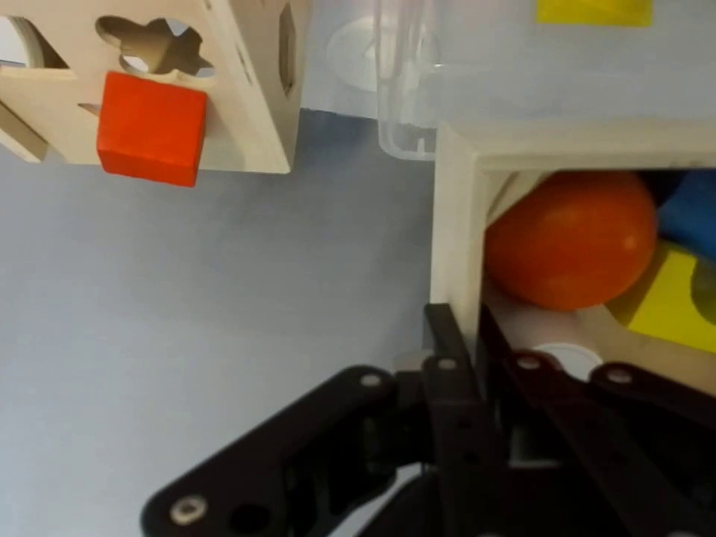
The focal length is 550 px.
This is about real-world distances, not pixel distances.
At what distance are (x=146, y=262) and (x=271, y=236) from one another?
0.094 meters

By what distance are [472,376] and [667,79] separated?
391mm

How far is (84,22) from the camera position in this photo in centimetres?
19.7

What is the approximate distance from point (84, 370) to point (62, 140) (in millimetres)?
173

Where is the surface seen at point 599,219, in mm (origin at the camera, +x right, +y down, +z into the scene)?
(72, -15, 163)

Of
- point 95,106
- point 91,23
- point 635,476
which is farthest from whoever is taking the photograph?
point 95,106

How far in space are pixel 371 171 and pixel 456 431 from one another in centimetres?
37.5

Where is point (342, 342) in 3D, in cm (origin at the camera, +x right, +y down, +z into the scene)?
(-1.2, 5.6, 41.3)

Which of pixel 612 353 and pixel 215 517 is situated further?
pixel 612 353

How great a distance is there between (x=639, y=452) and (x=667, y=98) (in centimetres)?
42.5

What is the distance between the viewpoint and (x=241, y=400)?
39.3cm

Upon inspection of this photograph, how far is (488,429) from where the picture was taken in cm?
9.6

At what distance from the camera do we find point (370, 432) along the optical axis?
0.117 metres

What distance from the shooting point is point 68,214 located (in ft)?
1.346

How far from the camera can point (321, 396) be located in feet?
0.373

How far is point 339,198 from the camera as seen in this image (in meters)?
0.444

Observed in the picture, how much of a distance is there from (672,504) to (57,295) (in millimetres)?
411

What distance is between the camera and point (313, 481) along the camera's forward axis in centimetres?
10.1

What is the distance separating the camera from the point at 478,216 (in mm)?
142

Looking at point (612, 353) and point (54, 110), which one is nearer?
point (612, 353)

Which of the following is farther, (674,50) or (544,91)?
(544,91)

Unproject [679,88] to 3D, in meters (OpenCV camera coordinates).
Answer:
(0.245, -0.138, 0.417)

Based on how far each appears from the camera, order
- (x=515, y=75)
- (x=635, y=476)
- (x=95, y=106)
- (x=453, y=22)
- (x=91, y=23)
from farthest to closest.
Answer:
1. (x=515, y=75)
2. (x=453, y=22)
3. (x=95, y=106)
4. (x=91, y=23)
5. (x=635, y=476)
